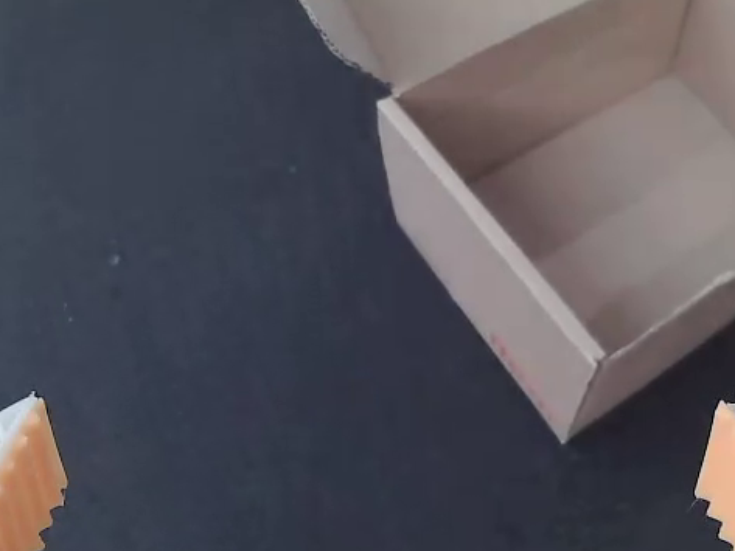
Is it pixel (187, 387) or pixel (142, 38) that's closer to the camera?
Pixel (187, 387)

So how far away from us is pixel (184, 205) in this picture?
402 millimetres

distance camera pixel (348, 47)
246 millimetres

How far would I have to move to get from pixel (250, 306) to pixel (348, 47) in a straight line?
158 millimetres

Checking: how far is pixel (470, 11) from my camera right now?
313 millimetres

